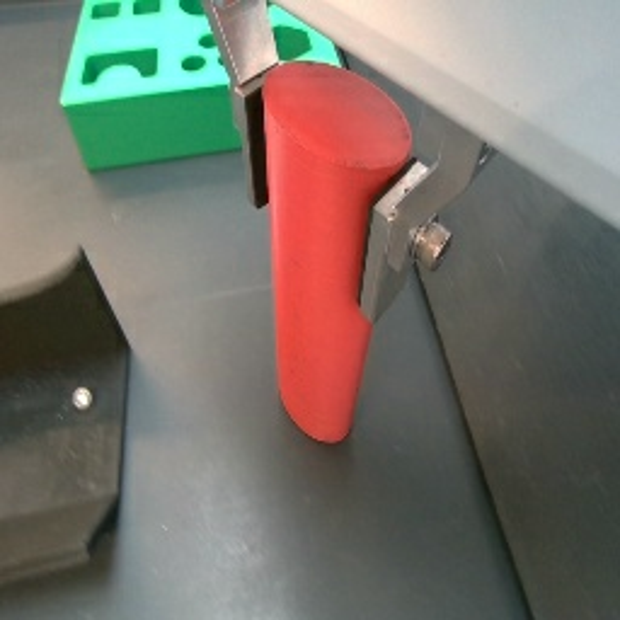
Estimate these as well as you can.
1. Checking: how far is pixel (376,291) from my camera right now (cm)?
roughly 13.2 centimeters
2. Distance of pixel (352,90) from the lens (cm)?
roughly 12.9 centimeters
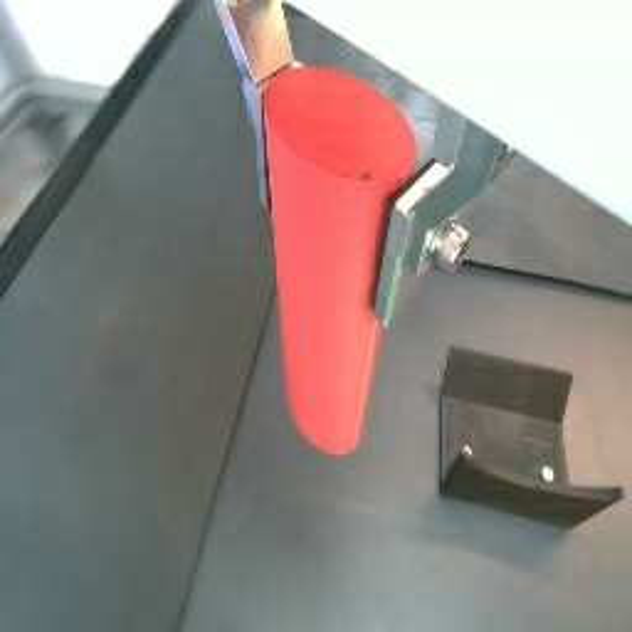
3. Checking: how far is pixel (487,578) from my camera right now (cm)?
roughly 33.7 centimeters
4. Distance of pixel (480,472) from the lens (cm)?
roughly 31.9 centimeters
